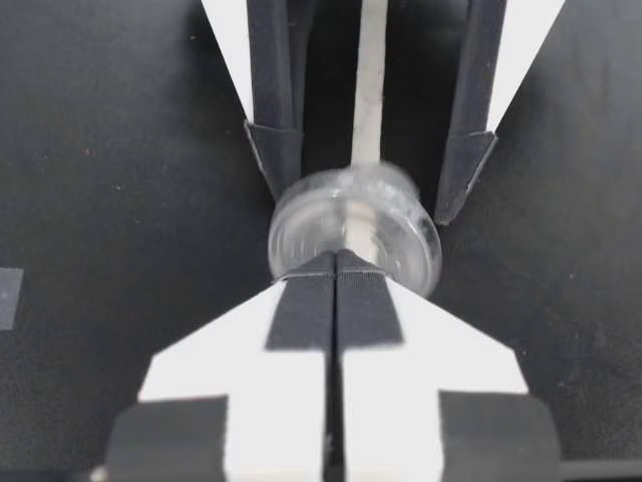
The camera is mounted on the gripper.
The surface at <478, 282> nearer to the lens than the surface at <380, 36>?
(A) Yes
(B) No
A
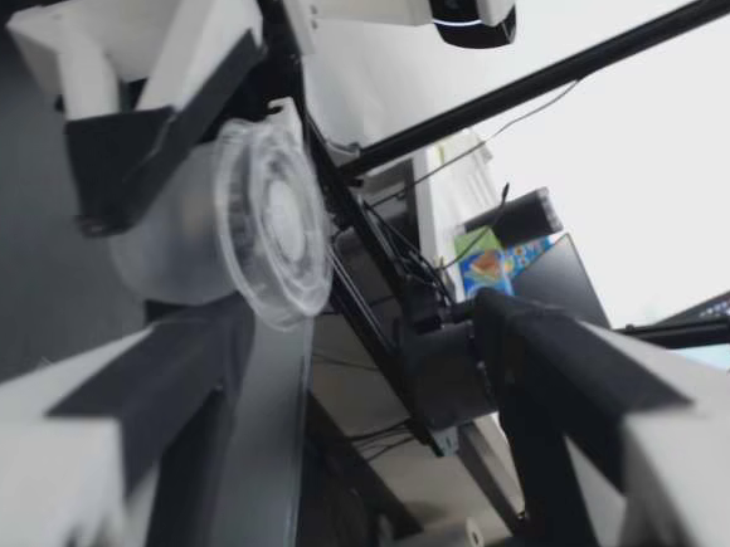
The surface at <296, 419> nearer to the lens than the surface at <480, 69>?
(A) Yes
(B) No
A
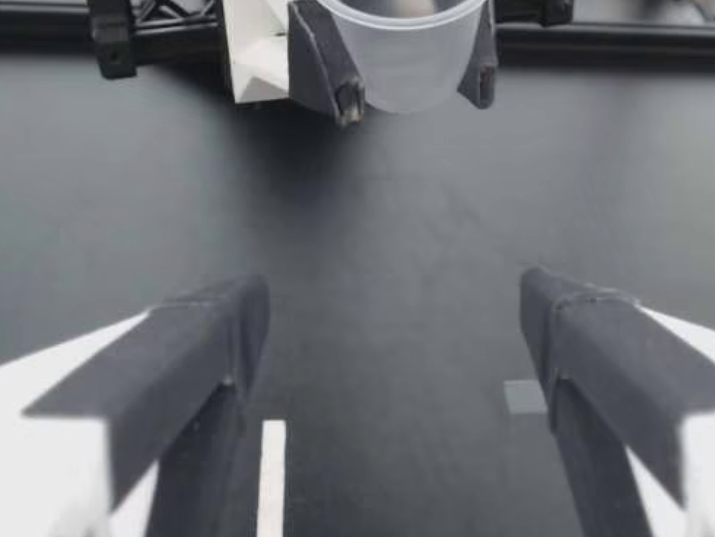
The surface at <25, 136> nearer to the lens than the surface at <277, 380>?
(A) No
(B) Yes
A
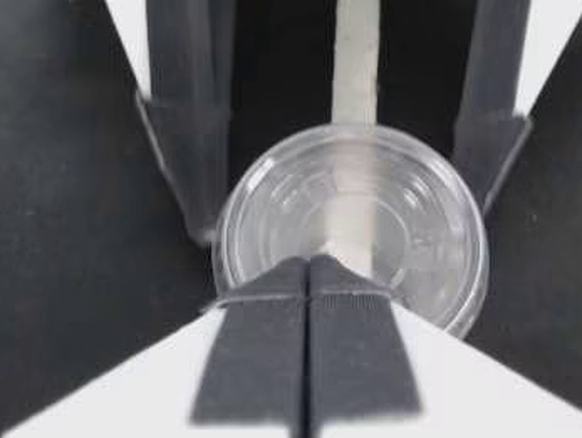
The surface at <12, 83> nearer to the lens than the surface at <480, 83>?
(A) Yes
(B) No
B
